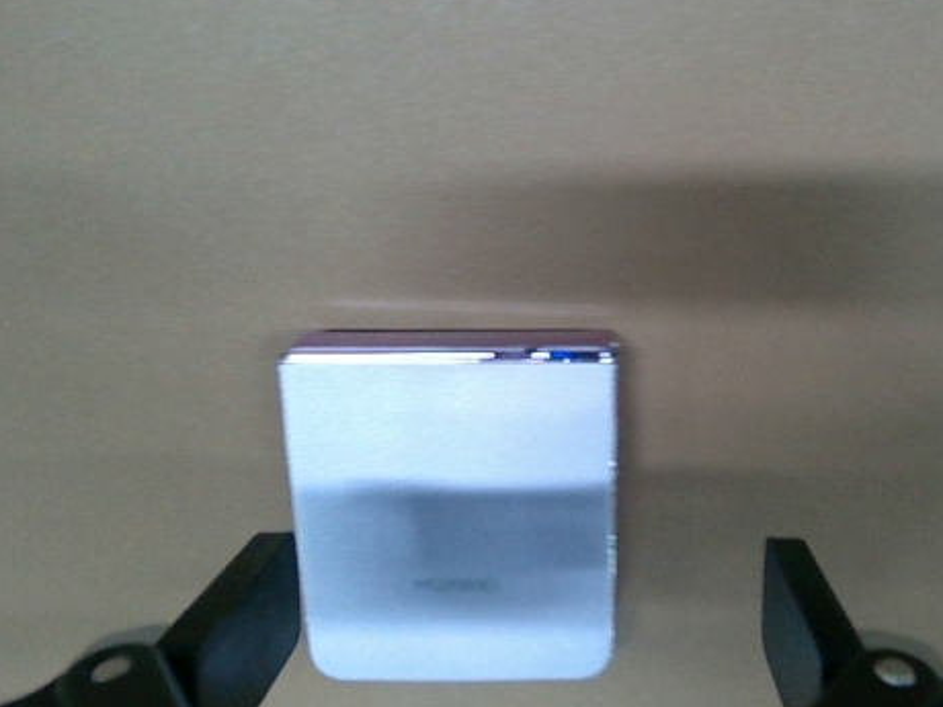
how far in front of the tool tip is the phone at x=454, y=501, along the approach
Around 0.5 in.

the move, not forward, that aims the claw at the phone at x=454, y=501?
0.8 in left, 0.3 in up.

